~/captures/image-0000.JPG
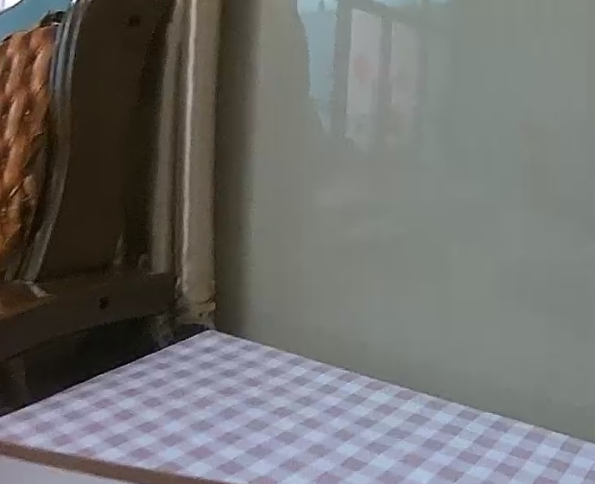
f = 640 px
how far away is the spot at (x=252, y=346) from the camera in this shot 648 mm
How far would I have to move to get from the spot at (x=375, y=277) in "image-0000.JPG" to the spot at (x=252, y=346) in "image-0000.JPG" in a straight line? 144 mm
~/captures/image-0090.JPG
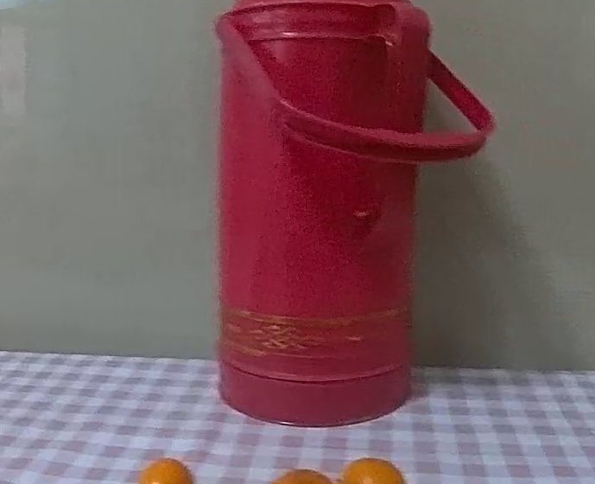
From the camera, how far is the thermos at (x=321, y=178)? 414 mm
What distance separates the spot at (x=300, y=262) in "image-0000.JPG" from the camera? 670 mm
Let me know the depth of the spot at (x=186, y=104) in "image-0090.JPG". 574 mm
